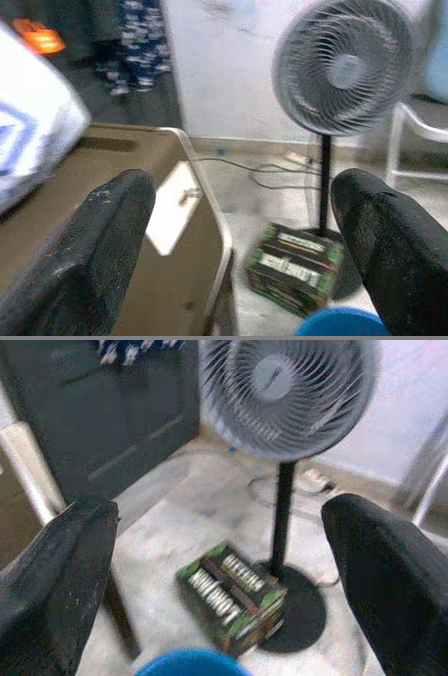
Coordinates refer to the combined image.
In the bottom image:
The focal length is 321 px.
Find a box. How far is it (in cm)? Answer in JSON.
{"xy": [233, 597], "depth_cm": 75.6}
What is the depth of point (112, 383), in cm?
105.4
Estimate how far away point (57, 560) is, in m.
0.064
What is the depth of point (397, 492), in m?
1.167
